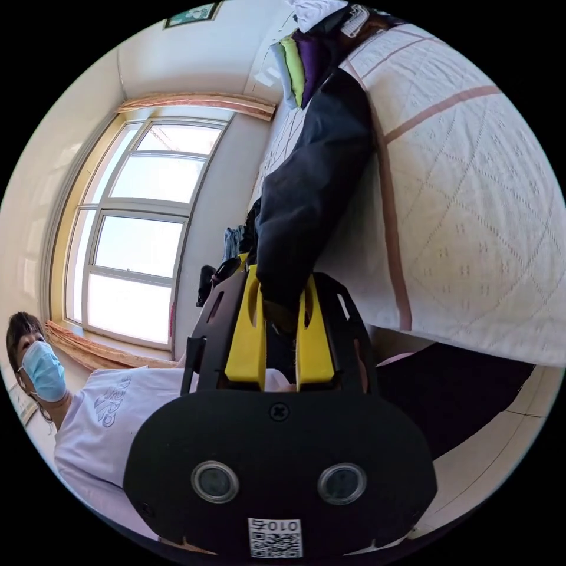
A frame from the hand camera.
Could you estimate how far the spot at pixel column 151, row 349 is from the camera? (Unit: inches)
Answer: 53.1 inches
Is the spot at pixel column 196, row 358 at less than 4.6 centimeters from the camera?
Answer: no
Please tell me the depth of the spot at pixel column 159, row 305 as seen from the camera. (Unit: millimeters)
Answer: 1394 millimeters
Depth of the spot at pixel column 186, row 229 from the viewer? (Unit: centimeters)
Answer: 129.3 centimeters
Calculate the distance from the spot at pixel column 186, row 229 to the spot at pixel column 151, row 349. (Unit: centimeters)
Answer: 130.6 centimeters
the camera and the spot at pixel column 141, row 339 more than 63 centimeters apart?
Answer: yes
